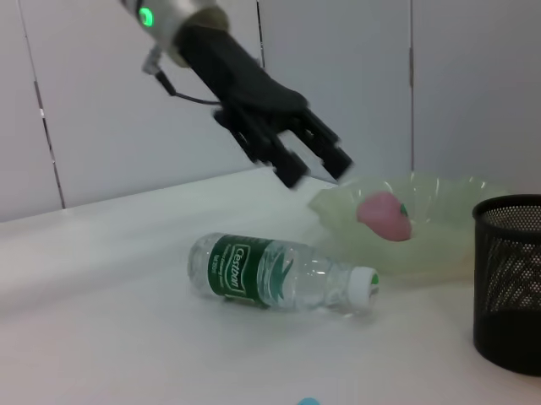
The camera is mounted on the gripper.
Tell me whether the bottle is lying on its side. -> Yes, the bottle is lying on its side.
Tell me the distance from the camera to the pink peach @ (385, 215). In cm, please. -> 56.8
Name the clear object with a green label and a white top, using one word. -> Bottle
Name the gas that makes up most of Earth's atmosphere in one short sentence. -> Nitrogen makes up most of Earth's atmosphere.
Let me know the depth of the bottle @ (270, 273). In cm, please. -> 44.1
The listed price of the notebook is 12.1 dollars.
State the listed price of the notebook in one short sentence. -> The notebook's listed price is 12.1 dollars.
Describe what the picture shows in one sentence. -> A black robot gripper hovers over a white table holding a clear plastic bottle, a pale green dish with a pink object in it, and a black mesh container.
